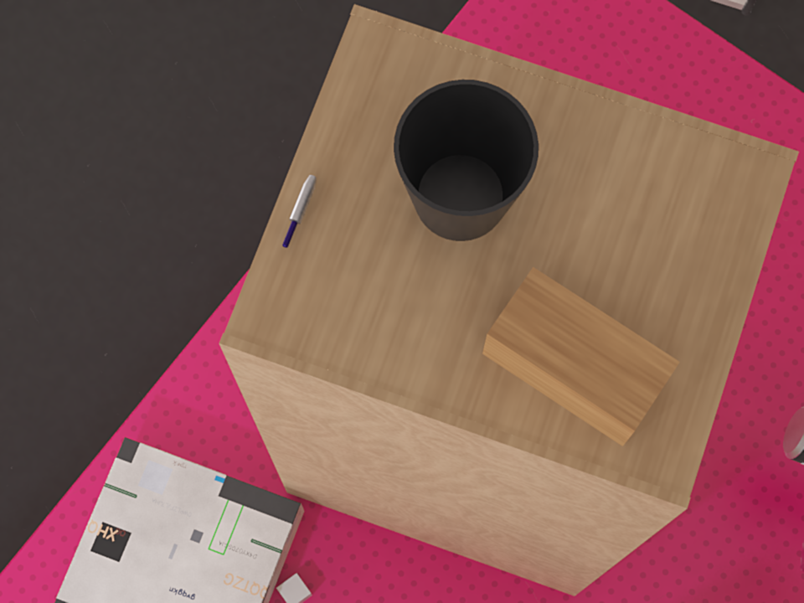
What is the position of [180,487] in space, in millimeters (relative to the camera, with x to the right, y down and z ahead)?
(-215, 180, 1574)

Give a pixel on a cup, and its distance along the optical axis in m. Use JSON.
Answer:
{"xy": [465, 156], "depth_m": 1.037}

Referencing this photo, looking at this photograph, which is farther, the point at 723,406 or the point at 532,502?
the point at 723,406

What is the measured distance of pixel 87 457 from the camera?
2314 mm

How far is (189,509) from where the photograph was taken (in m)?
1.568

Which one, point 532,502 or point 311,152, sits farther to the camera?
point 532,502

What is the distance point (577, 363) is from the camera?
95.3 cm

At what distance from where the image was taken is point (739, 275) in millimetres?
1022

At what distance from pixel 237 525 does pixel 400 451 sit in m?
0.453

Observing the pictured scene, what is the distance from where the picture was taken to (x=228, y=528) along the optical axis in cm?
156.4

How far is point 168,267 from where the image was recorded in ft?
7.833

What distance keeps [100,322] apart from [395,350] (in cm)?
142.6

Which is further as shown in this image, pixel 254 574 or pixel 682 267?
pixel 254 574

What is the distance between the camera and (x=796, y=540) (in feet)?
5.319

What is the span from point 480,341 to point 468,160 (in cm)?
11.8

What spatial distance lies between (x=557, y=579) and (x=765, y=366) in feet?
1.085

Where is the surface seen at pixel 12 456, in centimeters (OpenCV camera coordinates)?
(-55.6, 22.2, 231.4)

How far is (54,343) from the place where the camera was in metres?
2.357
